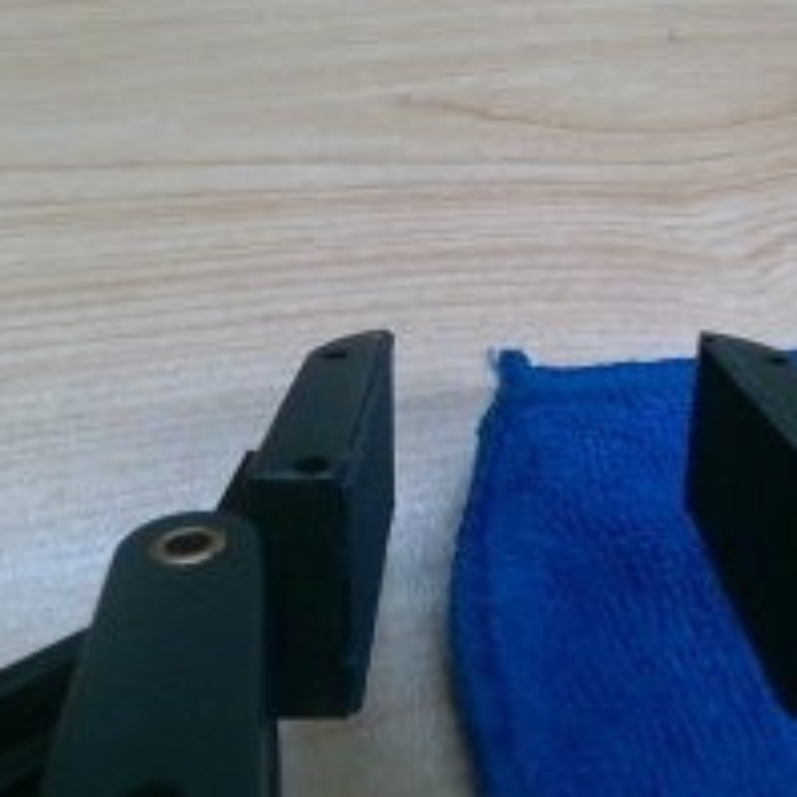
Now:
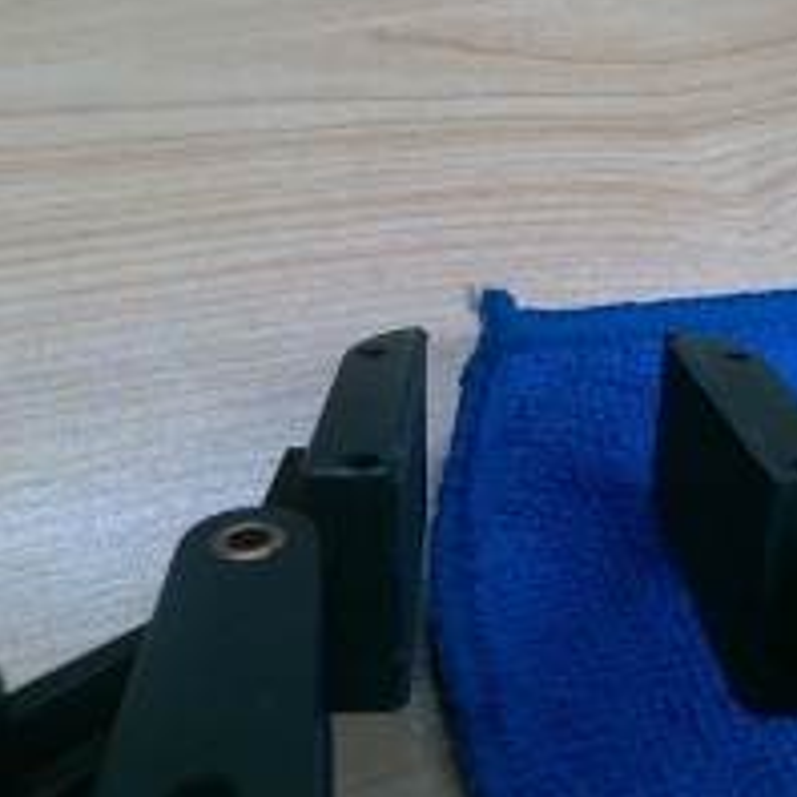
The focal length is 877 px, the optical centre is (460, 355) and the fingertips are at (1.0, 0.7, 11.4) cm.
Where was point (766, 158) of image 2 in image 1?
[761, 226]
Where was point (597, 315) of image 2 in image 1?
[603, 372]
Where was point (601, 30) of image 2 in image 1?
[609, 101]
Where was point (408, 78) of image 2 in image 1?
[431, 142]
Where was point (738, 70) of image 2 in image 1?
[736, 141]
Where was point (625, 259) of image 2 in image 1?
[630, 317]
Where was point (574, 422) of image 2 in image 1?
[582, 470]
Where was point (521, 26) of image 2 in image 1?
[535, 95]
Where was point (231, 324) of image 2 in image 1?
[265, 370]
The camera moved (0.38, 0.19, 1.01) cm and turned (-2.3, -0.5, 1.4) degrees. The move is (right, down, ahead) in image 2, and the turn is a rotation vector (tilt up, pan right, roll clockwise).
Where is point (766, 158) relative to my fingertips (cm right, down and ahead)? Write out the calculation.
Match in image 1: (761, 226)
Lens distortion: small
Corrected for the turn = (761, 226) rotated by (2.3, 0.5, -1.4) degrees = (768, 182)
Disparity in y = 182 - 158 = 24 px
Pixels from centre = 182 - 355 = -173 px
Depth = (focal length × move down - pixels from centre × move ahead) / disparity = (877 × 0.19 - (-173) × 1.01) / 24 = (166.63 - (-174.73)) / 24 = 341.36 / 24 = 14.2 cm
Right of the camera = (x - centre x) × depth / focal length = (766 - 460) × 14.2 / 877 = 5.0 cm
Down from the camera = (y - centre y) × depth / focal length = (158 - 355) × 14.2 / 877 = -3.2 cm
From the fingertips = (right, down, depth) - fingertips = (5.0, -3.2, 14.2) - (1.0, 0.7, 11.4) = (4.0, -3.9, 2.8) cm
Would closing now pinch that exact spot? no
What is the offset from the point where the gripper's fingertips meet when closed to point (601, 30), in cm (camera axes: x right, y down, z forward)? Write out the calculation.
Match in image 1: (609, 101)
Lens distortion: small
Corrected for the turn = (609, 101) rotated by (2.3, 0.5, -1.4) degrees = (612, 58)
Disparity in y = 58 - 30 = 28 px
Pixels from centre = 58 - 355 = -297 px
Depth = (focal length × move down - pixels from centre × move ahead) / disparity = (877 × 0.19 - (-297) × 1.01) / 28 = (166.63 - (-299.97)) / 28 = 466.6 / 28 = 16.7 cm
Right of the camera = (x - centre x) × depth / focal length = (601 - 460) × 16.7 / 877 = 2.7 cm
Down from the camera = (y - centre y) × depth / focal length = (30 - 355) × 16.7 / 877 = -6.2 cm
From the fingertips = (right, down, depth) - fingertips = (2.7, -6.2, 16.7) - (1.0, 0.7, 11.4) = (1.7, -6.9, 5.3) cm
Would closing now pinch that exact spot? no
